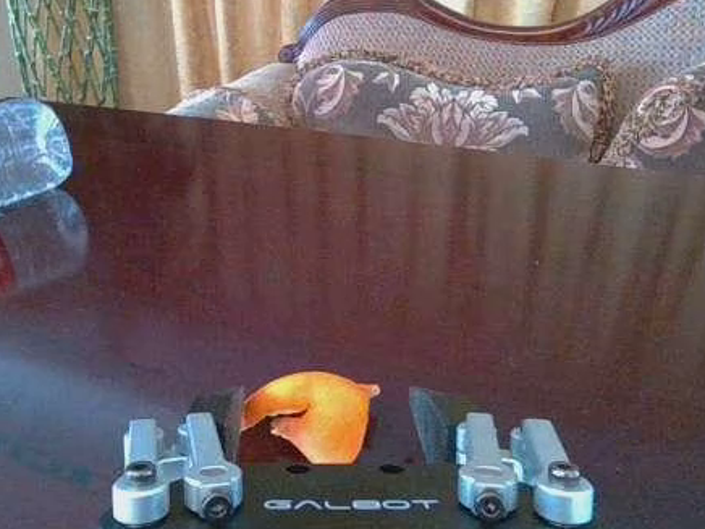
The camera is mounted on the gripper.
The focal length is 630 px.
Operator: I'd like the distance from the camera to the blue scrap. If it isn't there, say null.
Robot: null
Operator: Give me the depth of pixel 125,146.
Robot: Maybe 52.3 cm.
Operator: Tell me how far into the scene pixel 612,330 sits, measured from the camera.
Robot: About 29.4 cm from the camera.
